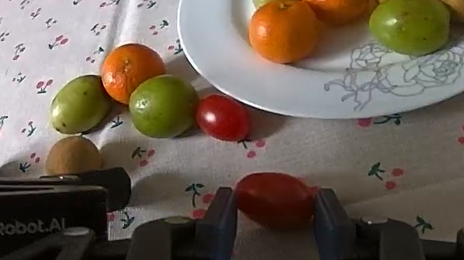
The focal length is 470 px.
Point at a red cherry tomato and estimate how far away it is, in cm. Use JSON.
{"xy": [221, 117], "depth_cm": 19.8}
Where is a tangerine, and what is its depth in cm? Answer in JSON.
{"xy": [131, 63], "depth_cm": 22.5}
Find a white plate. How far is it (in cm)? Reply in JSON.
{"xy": [350, 77], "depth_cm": 20.0}
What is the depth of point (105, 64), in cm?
23.1
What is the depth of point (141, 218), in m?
0.190
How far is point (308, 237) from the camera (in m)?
0.164
